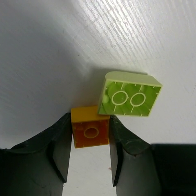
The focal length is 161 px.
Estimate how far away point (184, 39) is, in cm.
13.3
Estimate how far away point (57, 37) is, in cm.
11.3
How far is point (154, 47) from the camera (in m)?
0.131
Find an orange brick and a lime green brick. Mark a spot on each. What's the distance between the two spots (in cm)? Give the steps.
Orange brick: pixel (91, 131), depth ≈ 13.9 cm
Lime green brick: pixel (130, 95), depth ≈ 12.8 cm
Gap in the image plane ≈ 4.4 cm
Depth gap = 13.9 - 12.8 = 1.1 cm
Straight-line distance = sqrt(gap in the image plane^2 + depth gap^2) = sqrt(4.4^2 + 1.1^2) = 4.5 cm
